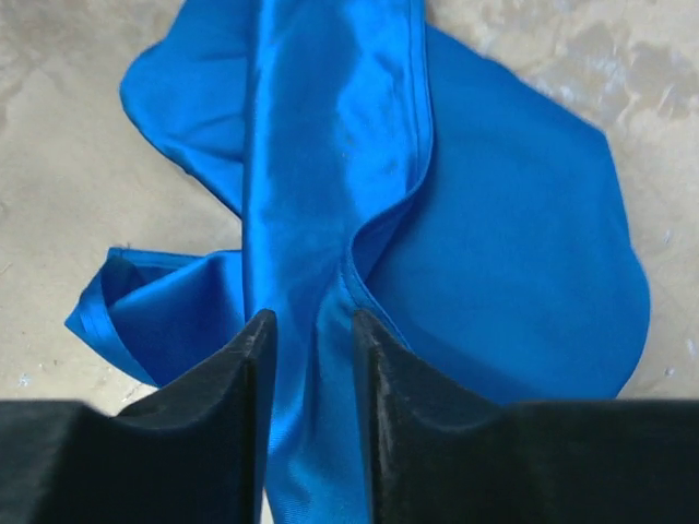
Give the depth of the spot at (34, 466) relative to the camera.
30 millimetres
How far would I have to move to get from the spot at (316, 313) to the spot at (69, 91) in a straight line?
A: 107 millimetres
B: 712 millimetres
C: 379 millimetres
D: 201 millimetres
D
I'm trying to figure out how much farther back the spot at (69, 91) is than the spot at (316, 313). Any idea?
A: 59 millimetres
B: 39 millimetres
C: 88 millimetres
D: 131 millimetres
C
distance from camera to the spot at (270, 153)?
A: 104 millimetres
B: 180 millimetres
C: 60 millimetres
B
